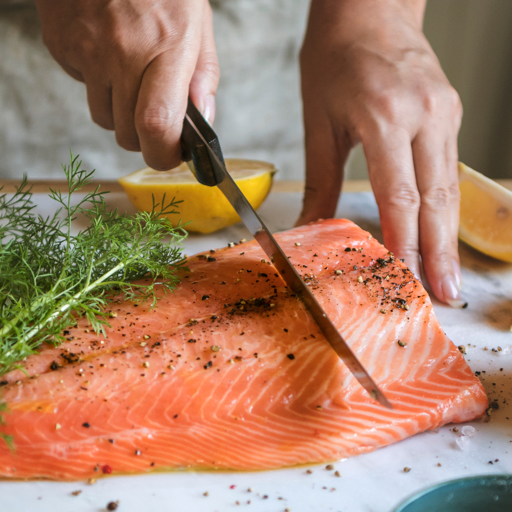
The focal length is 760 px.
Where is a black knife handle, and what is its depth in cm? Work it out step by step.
Position in the image: (198, 148)
Opposite edges: (188, 98), (212, 186)
Apparent size = sqrt((212 - 188)**2 + (186 - 98)**2) = 91 px
Real size ~ 4.7 cm
Distance = focal length * real size / apparent size = 760 * 4.7 / 91 = 39.3 cm
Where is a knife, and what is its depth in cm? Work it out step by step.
Position in the image: (221, 178)
Opposite edges: (183, 122), (388, 407)
Apparent size = sqrt((388 - 183)**2 + (407 - 122)**2) = 351 px
Real size ~ 17.2 cm
Distance = focal length * real size / apparent size = 760 * 17.2 / 351 = 37.2 cm
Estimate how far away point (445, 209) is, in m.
0.432
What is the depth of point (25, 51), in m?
0.575
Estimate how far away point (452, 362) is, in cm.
34.3
